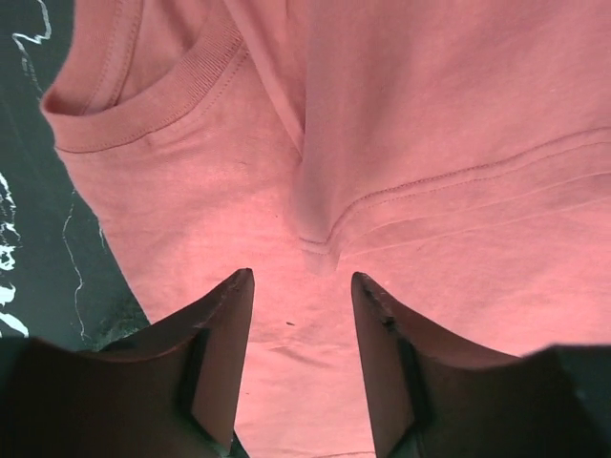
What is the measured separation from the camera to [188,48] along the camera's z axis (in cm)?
15.6

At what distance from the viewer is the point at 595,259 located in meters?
0.194

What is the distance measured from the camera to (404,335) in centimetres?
8.3

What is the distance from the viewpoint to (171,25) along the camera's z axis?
0.152 m

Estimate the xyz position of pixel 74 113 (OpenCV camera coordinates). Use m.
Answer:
(-0.109, -0.056, 0.173)

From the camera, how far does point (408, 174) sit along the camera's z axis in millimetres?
177

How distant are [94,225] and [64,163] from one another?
0.043 meters

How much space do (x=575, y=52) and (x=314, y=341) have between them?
0.645ft

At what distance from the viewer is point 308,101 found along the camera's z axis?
0.506ft

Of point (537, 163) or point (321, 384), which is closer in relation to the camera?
point (537, 163)

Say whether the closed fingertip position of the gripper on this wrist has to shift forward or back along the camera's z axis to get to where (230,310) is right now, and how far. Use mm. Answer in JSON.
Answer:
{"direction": "back", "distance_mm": 44}

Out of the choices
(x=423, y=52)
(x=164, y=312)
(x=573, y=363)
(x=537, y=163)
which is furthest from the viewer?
(x=164, y=312)

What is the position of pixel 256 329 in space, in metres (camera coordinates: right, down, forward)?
(-0.032, 0.062, 0.237)

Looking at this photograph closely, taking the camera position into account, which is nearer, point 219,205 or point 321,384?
point 219,205

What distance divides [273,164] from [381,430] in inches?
4.94

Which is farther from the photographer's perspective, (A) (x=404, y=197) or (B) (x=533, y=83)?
(A) (x=404, y=197)

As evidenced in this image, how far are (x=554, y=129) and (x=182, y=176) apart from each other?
174 millimetres

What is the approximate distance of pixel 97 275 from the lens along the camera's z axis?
234 millimetres

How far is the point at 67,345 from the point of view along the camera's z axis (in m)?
0.272

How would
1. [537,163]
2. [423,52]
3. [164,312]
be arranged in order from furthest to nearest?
[164,312] → [537,163] → [423,52]

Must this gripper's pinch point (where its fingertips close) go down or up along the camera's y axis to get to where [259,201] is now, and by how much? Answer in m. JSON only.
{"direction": "up", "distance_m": 0.035}

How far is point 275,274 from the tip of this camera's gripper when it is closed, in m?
0.069

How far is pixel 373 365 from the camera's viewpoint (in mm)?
105

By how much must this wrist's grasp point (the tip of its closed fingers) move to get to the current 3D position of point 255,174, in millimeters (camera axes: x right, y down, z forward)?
(-24, -48, 36)

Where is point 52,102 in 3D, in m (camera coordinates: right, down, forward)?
(-0.119, -0.061, 0.172)

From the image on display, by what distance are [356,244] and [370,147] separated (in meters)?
0.054

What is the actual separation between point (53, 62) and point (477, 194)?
20.8 centimetres
